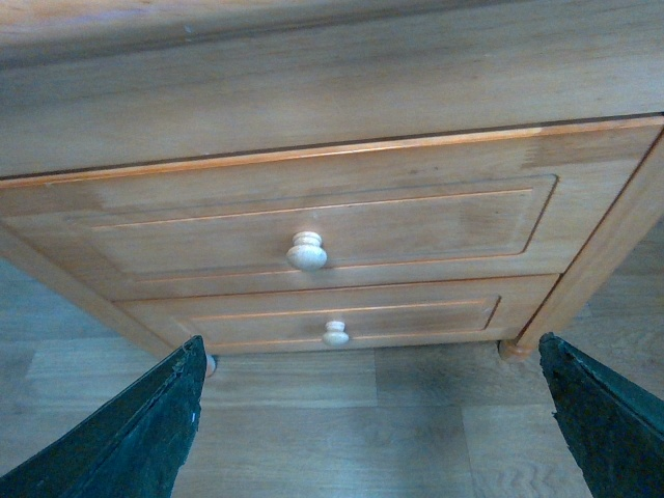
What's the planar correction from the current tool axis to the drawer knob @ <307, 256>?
left by 2.4 centimeters / down by 5.9 centimeters
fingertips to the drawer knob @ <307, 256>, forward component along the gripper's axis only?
about 14.4 centimeters
